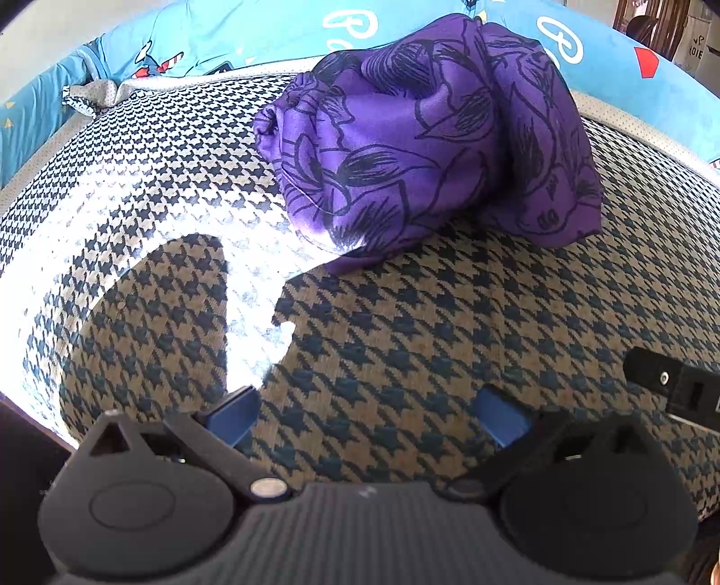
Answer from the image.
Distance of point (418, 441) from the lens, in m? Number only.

0.171

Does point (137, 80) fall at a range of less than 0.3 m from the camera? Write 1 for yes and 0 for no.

0

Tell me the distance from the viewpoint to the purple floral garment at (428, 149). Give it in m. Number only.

0.174

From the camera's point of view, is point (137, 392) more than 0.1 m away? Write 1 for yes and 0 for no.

1

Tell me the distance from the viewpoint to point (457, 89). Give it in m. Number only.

0.146

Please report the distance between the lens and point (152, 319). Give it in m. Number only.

0.205

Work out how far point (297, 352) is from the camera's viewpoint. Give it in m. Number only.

0.197

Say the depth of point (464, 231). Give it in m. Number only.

0.253

